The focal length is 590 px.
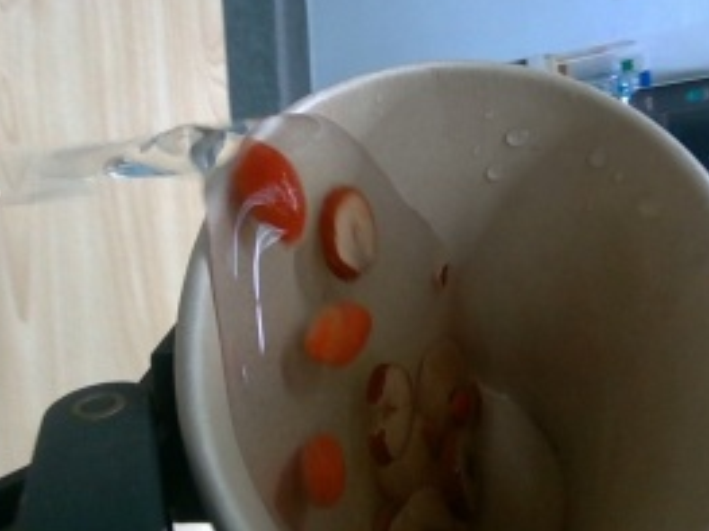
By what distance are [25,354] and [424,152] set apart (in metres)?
0.301

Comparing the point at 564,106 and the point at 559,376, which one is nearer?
the point at 564,106

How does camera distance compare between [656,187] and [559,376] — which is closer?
[656,187]

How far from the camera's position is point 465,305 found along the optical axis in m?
0.145

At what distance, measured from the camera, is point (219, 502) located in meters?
0.063

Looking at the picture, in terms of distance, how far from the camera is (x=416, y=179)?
0.115m

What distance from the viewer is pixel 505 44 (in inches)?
54.72

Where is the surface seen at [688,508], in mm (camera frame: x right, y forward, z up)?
(41, 69, -30)

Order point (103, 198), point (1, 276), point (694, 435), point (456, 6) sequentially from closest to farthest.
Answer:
point (694, 435) → point (1, 276) → point (103, 198) → point (456, 6)

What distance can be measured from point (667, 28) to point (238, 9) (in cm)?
102.7

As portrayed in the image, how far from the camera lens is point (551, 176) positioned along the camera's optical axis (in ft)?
0.352

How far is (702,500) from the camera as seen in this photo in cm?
6.7

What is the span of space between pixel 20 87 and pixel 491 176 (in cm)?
31.9

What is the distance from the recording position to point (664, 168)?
8.5 cm

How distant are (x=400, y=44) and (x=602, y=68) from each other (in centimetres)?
51.5

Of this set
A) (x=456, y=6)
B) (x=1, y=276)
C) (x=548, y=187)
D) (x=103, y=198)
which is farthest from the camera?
(x=456, y=6)

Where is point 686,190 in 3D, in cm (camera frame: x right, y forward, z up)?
(4.9, 8.2, 1.1)

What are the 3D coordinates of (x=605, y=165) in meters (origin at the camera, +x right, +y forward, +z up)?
(0.042, 0.094, 0.017)

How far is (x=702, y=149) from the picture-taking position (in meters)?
1.585

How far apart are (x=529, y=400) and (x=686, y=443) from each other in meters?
0.066

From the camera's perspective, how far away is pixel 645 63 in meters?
1.420

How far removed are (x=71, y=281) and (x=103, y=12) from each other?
17.8 cm

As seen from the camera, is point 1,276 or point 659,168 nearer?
point 659,168
